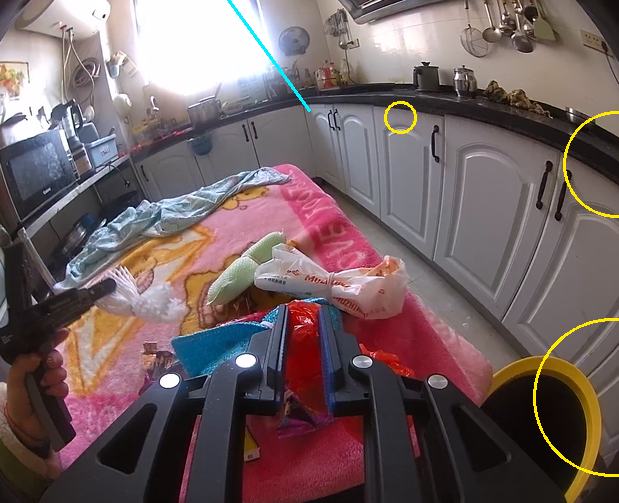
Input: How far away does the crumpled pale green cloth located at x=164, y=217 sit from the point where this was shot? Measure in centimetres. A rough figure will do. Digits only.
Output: 55
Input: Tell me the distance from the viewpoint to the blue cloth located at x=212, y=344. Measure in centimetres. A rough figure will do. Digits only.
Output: 20
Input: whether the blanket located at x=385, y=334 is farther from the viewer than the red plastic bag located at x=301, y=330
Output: Yes
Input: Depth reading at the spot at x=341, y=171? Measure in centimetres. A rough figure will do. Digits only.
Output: 150
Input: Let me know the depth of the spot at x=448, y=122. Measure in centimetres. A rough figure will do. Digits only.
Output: 59
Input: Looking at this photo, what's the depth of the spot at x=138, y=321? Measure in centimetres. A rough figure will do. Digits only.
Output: 32
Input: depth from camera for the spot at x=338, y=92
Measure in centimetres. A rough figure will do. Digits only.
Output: 119
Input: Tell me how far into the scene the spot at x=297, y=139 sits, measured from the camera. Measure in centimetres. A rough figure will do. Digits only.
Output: 169
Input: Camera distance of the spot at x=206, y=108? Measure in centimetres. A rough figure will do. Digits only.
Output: 138
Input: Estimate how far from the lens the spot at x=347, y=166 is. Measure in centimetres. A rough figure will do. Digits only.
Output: 139
